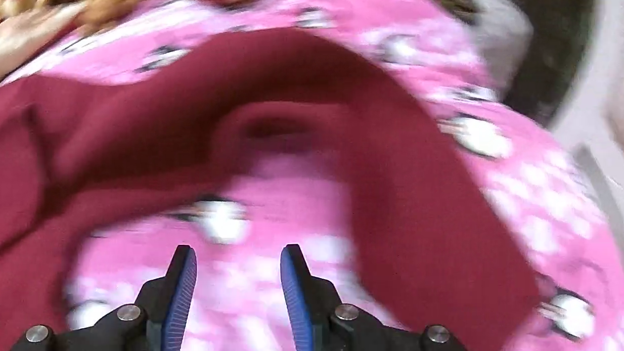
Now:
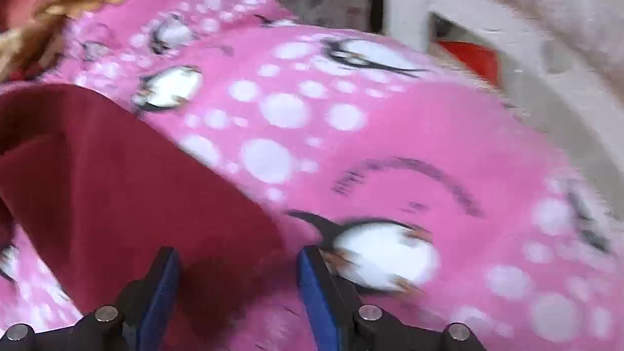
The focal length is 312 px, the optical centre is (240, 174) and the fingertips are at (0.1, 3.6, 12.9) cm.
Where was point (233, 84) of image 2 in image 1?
[528, 165]
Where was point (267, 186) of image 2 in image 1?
[535, 252]
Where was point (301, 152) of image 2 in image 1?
[559, 239]
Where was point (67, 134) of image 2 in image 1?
[373, 120]
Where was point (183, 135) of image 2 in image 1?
[489, 185]
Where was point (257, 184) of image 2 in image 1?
[532, 249]
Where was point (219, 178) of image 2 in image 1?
[505, 231]
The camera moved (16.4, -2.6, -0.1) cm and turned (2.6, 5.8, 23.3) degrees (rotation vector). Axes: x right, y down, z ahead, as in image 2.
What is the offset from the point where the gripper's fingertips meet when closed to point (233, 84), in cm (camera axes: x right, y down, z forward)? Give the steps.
Same point in image 1: (528, 165)
Lens distortion: too large to triangulate
Depth by eye ~ 16.2 cm
Right of the camera = (x - centre x) * depth / focal length = (233 - 240) * 16.2 / 312 = -0.4 cm
Down from the camera = (y - centre y) * depth / focal length = (84 - 174) * 16.2 / 312 = -4.7 cm
Offset = (right, down, depth) - fingertips = (-0.4, -4.7, 16.2) - (0.1, 3.6, 12.9) = (-0.5, -8.3, 3.3) cm
Between the fingers? no
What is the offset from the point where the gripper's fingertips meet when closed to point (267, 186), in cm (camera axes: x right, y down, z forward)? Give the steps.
Same point in image 1: (535, 252)
Lens distortion: too large to triangulate
Depth by eye ~ 13.9 cm
Right of the camera = (x - centre x) * depth / focal length = (267 - 240) * 13.9 / 312 = 1.2 cm
Down from the camera = (y - centre y) * depth / focal length = (186 - 174) * 13.9 / 312 = 0.5 cm
Offset = (right, down, depth) - fingertips = (1.2, 0.5, 13.9) - (0.1, 3.6, 12.9) = (1.1, -3.1, 1.0) cm
Between the fingers? no
